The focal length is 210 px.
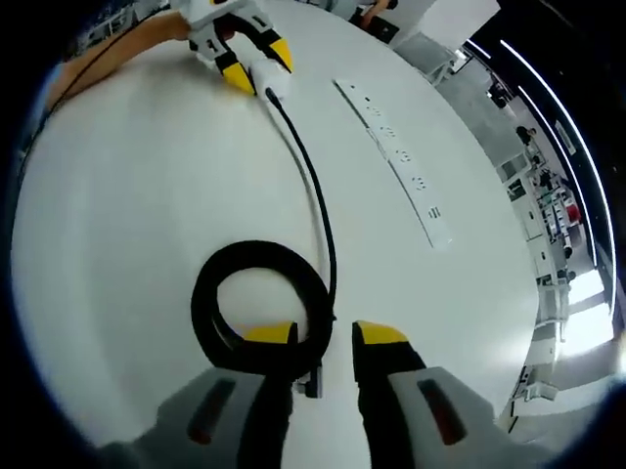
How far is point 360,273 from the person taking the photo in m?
0.16

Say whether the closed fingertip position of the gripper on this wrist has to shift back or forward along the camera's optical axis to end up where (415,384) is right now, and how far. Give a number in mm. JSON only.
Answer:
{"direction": "back", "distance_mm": 74}

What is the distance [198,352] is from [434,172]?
1.135ft

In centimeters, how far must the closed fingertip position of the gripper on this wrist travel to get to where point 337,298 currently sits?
2.1

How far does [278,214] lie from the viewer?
15.3cm

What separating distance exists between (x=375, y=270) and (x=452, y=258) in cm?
12.6

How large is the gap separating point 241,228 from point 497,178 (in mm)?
759

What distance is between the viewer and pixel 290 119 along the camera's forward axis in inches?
7.29

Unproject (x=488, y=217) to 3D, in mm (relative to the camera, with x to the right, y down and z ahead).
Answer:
(336, -35, 324)

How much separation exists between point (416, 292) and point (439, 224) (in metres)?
0.10

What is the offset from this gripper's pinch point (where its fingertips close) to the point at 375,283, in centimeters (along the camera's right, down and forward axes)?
(3.1, -1.5, 3.6)

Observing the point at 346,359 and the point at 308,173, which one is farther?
the point at 308,173

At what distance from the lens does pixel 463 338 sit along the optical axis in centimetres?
18.6

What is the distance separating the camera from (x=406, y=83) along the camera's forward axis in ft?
1.40

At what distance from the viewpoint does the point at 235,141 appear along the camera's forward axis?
16.0 centimetres

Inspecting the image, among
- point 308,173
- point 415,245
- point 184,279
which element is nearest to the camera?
point 184,279

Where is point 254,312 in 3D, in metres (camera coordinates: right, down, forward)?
(-0.045, 0.050, 0.122)

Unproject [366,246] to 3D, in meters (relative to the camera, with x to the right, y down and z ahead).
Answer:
(0.036, 0.010, 0.173)

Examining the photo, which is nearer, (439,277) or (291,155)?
(291,155)

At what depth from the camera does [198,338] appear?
3.89 inches

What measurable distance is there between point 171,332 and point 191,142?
155 millimetres

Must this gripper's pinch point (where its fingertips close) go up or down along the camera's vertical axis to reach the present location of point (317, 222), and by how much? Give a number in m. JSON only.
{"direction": "up", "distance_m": 0.065}

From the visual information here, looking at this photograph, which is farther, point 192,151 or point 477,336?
point 477,336

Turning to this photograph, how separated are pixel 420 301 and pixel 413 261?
0.133 feet

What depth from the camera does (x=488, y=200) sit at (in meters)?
0.36

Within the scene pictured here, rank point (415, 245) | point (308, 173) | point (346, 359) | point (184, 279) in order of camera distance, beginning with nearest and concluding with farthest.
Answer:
point (184, 279)
point (346, 359)
point (308, 173)
point (415, 245)

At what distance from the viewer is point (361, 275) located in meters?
0.16
